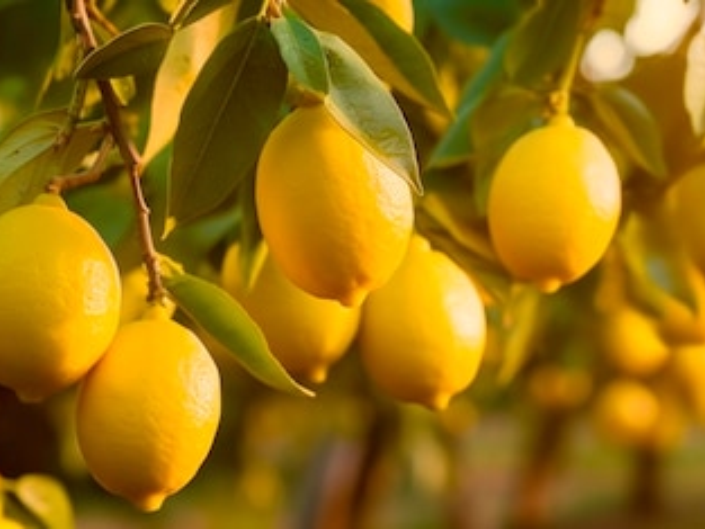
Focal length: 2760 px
- How far off is the ripe lemon at x=39, y=298 from whoever took this picture? Give it in meters.
- 1.113 m
- Camera-wise, the spot at x=447, y=350 or the spot at x=10, y=280, which is closer?
- The spot at x=10, y=280
- how far away is the green leaf at x=226, y=120 from the camera in this shot
Give it in meters.
- 1.099 m
- what is distance of the spot at x=95, y=282 to the camera
Give it in meters.
- 1.123 m
